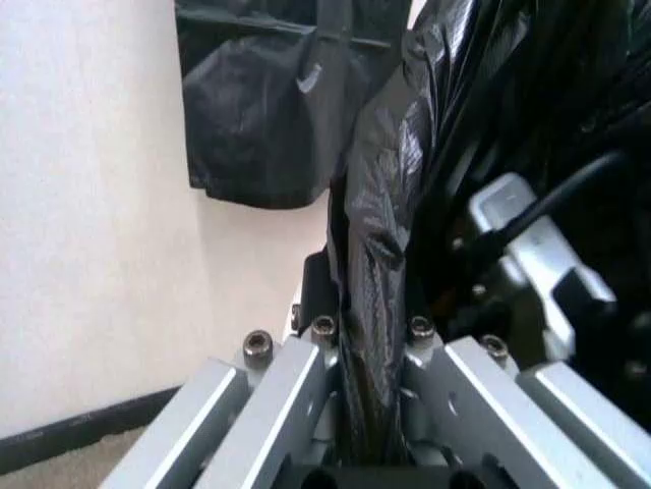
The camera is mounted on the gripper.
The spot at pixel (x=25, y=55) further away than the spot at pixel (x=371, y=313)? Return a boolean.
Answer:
true
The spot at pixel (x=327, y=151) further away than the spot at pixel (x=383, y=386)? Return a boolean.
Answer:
true
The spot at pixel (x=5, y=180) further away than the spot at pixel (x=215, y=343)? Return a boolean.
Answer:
false
